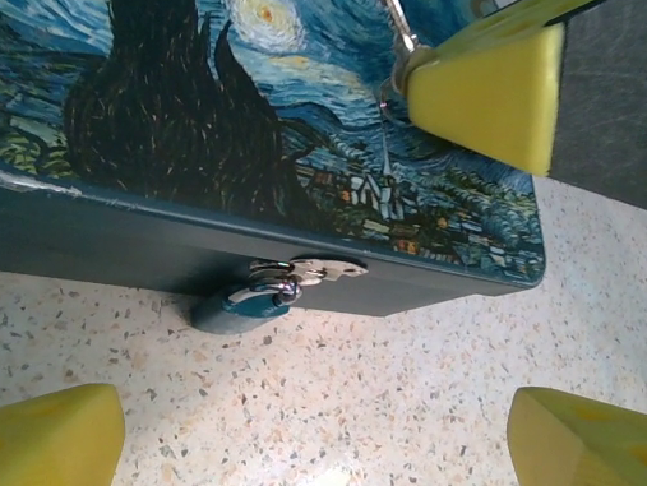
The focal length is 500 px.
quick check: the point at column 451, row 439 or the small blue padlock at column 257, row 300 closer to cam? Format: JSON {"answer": "small blue padlock at column 257, row 300"}
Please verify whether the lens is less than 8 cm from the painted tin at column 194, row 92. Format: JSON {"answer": false}
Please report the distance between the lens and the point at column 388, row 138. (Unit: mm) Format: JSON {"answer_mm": 142}
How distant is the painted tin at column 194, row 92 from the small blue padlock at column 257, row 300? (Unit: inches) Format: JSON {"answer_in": 2.6}
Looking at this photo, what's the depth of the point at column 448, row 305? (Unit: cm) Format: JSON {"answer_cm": 25.0}
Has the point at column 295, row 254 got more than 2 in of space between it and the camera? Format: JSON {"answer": true}
